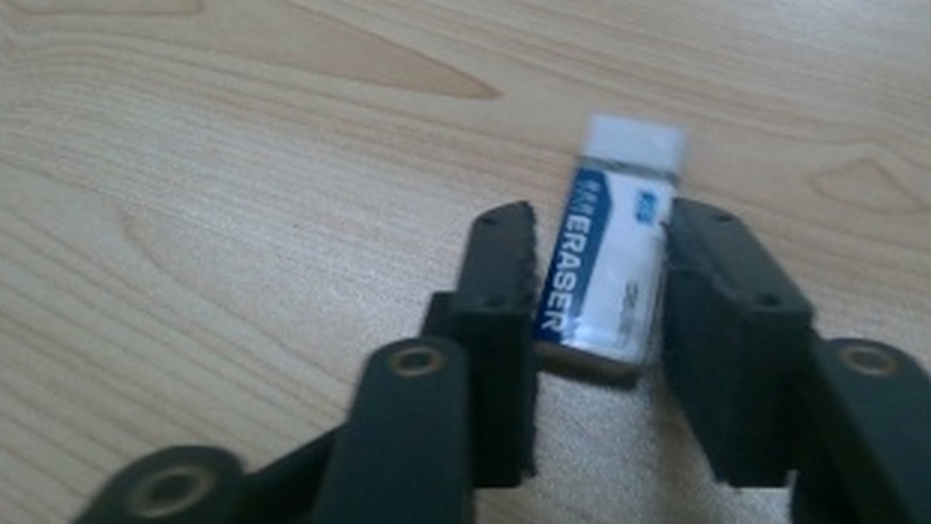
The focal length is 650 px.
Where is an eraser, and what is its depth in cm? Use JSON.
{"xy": [618, 253], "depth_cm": 9.1}
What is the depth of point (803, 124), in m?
0.13
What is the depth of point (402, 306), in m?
0.11
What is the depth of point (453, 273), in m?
0.12
